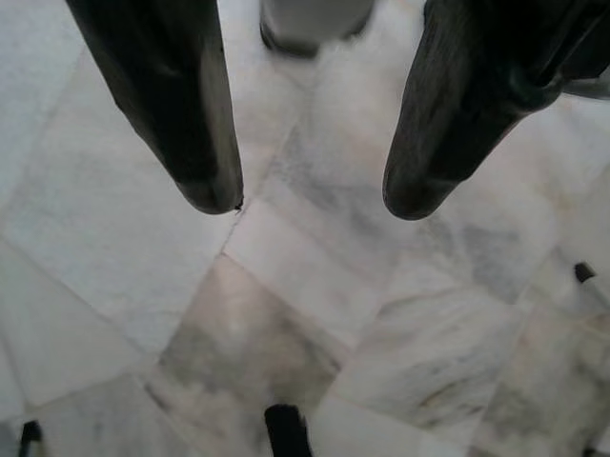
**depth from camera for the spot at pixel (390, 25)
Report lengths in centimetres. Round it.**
59 centimetres.

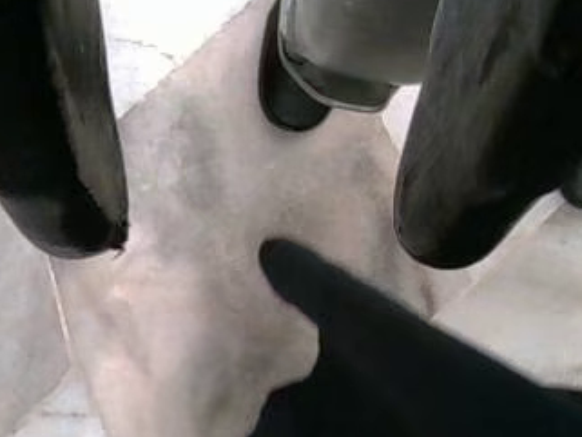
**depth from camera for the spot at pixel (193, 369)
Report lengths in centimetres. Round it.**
64 centimetres.

